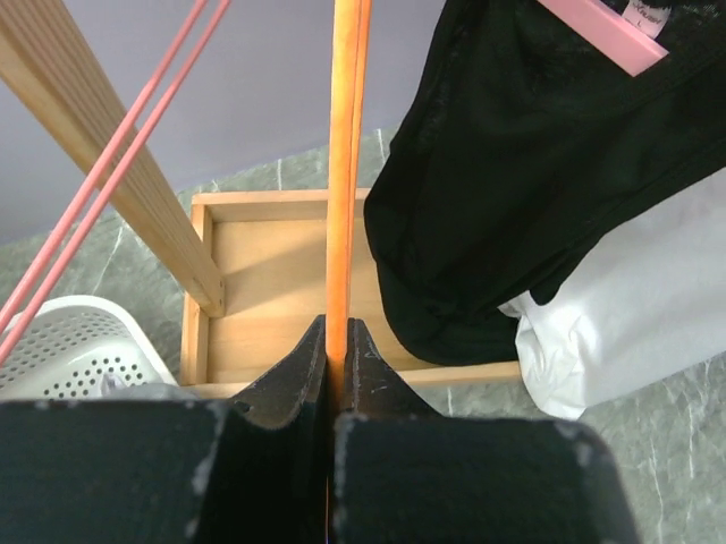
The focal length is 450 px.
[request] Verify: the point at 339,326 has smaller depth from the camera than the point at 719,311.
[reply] yes
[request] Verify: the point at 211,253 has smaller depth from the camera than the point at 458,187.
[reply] no
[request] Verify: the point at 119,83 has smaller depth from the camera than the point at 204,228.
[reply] yes
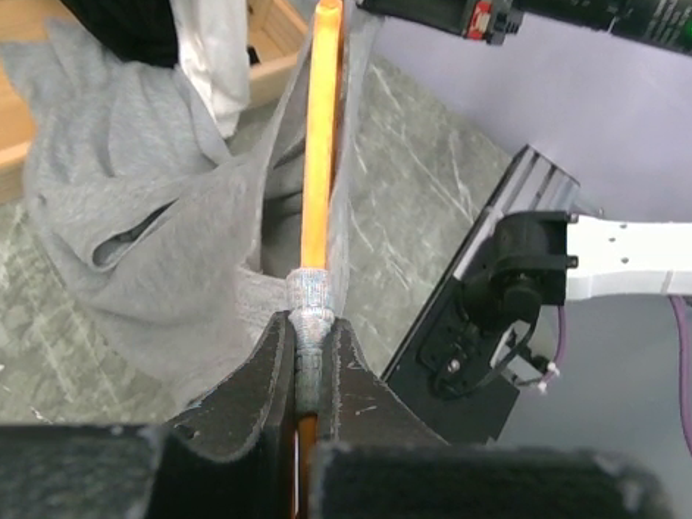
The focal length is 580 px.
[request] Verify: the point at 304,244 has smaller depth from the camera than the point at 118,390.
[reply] yes
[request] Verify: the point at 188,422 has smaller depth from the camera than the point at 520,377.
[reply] yes
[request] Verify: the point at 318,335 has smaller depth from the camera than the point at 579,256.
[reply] yes
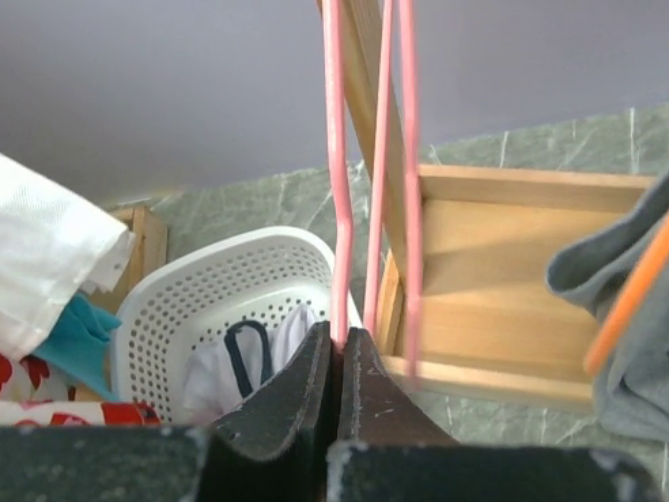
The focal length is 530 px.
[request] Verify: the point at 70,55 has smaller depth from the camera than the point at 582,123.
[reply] yes
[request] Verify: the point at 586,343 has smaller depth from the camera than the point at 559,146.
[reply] yes
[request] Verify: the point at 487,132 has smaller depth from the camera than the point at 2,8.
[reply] no
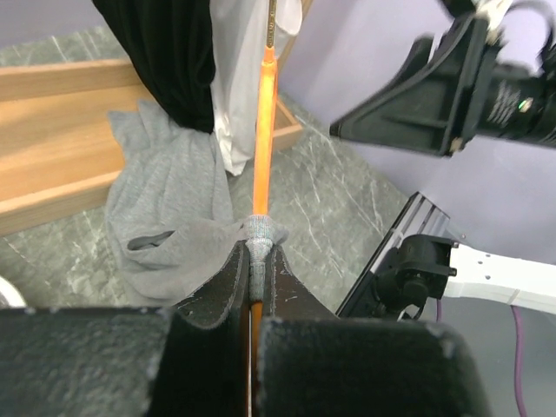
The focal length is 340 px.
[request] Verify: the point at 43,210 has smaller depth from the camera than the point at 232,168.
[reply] yes
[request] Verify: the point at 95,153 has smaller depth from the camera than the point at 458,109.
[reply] no
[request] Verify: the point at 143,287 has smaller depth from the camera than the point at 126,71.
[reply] yes
